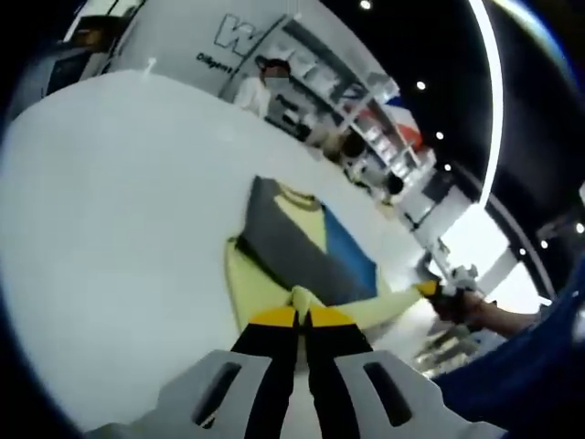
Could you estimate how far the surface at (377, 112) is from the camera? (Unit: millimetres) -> 2727
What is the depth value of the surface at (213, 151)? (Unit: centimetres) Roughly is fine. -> 36
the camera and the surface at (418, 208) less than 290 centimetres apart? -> No
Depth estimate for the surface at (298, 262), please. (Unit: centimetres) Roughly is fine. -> 26
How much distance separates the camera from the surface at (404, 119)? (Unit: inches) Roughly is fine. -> 134
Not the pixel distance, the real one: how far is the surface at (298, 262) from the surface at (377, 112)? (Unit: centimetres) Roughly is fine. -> 338
